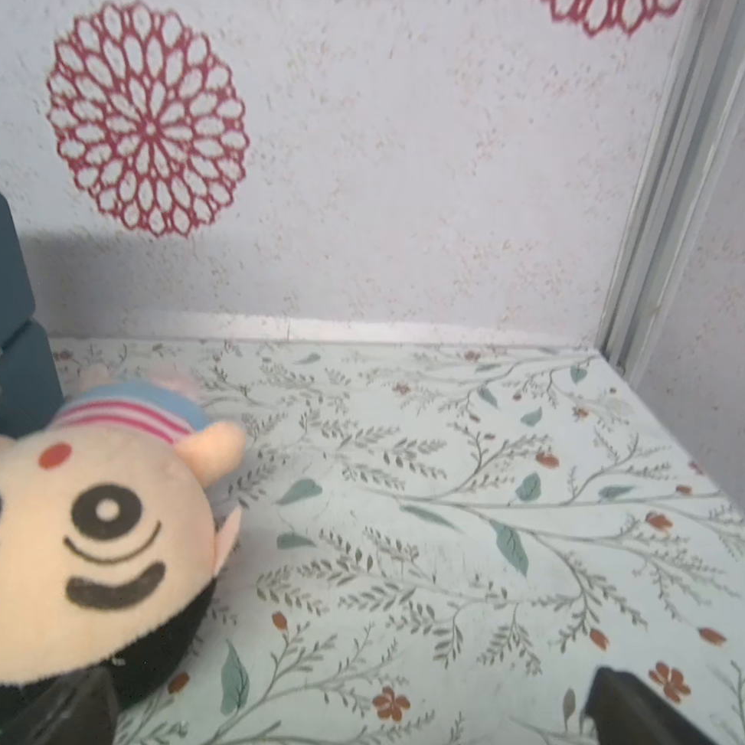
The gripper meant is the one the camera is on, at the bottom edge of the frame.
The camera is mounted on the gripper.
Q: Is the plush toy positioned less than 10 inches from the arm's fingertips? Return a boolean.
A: true
